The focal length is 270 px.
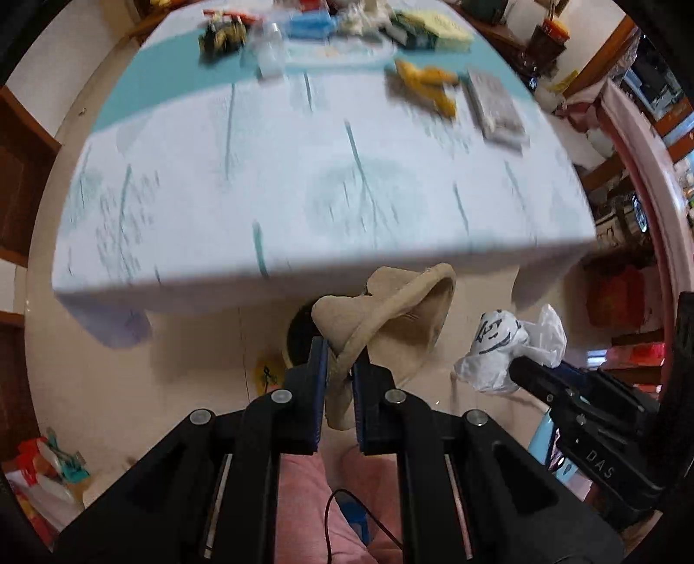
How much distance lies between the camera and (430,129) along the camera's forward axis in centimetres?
22.2

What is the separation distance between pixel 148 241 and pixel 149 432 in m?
0.957

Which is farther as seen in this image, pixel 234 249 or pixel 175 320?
pixel 175 320

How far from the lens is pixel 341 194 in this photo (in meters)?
0.199

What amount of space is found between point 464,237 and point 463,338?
2.491ft

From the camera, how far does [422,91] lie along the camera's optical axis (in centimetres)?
20.8

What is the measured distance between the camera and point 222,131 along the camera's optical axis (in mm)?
203

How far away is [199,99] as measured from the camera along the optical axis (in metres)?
0.210

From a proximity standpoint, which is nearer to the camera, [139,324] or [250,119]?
[250,119]

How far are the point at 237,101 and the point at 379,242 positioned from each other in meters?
0.199

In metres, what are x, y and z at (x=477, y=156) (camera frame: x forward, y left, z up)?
(0.221, -0.135, 0.117)

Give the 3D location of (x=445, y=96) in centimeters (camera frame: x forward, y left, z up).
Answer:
(20.8, -10.4, 17.6)

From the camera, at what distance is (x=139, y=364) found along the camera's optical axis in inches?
28.55

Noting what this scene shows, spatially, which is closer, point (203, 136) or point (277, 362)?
point (203, 136)

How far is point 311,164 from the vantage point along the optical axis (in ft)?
0.663

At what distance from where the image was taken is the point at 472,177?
8.46 inches

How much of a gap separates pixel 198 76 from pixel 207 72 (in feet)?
0.039

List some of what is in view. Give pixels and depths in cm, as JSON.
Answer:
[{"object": "brown pulp tray", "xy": [390, 313], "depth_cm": 9.8}, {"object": "worktop", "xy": [303, 174], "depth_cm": 20.0}]
